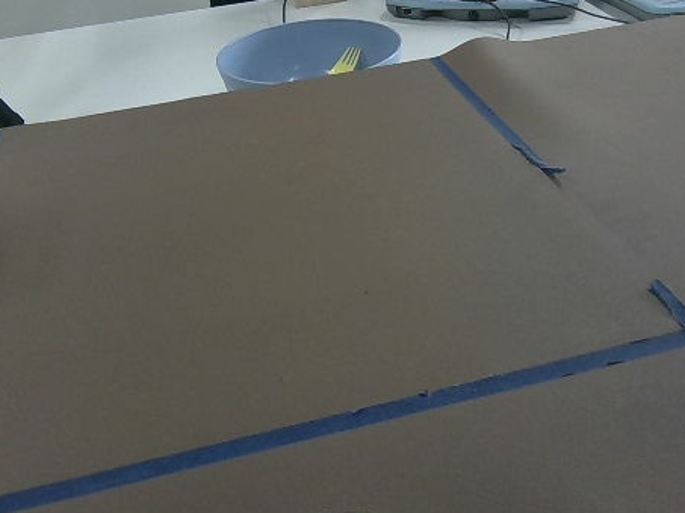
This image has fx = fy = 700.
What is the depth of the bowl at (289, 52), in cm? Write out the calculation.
Real size ≈ 19.6 cm
Edge pixels: (217, 64), (397, 34)
Size in pixels = √((397 - 217)² + (64 - 34)²) = 182 px
Distance = focal length · real size / size in pixels = 700 · 19.6 / 182 = 75.4 cm
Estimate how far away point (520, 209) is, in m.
0.433
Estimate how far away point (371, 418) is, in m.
0.305
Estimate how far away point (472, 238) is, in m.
0.412
